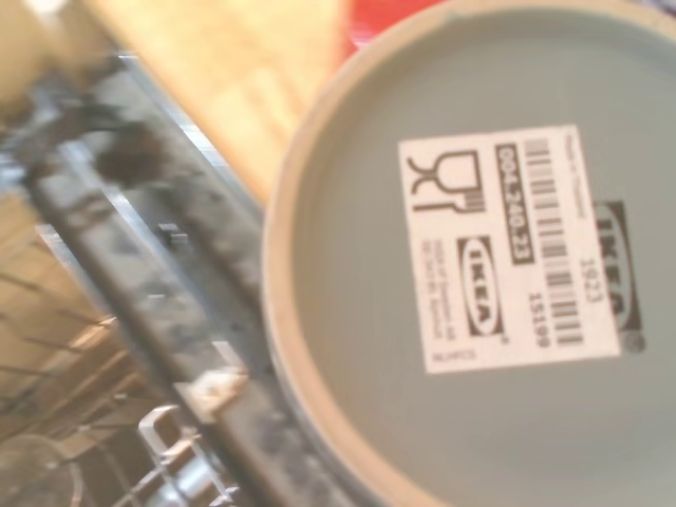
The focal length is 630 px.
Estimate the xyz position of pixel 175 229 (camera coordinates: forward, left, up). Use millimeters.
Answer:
(363, 98, 16)

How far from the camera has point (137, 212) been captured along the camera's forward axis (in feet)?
1.204

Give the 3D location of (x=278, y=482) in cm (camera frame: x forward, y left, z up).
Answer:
(33.0, 3.6, -11.7)

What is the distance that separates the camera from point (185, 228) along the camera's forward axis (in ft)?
1.189

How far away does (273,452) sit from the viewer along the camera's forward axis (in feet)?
1.097

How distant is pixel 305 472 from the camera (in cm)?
33.0

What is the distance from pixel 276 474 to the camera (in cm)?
33.1

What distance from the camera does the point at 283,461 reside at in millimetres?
333

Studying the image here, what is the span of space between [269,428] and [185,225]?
123 mm

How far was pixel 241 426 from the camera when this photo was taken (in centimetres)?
33.9

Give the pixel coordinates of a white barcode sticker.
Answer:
(517, 244)

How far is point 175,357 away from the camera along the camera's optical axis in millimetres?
352
